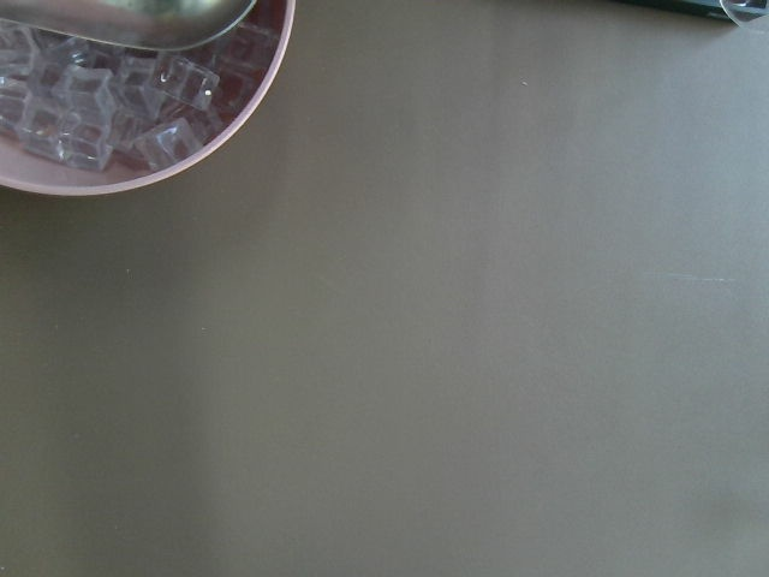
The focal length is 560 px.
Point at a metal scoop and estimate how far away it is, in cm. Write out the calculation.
Position in the image: (153, 24)
Opposite edges: (28, 25), (234, 25)
Apparent span = 234 - 28 = 206 px
Actual span ≈ 10.1 cm
Distance from the camera = focal length * actual span / apparent span = 560 * 10.1 / 206 = 27.5 cm
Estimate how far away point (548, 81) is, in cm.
37.9
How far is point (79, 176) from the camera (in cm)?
29.0
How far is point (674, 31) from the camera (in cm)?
39.1
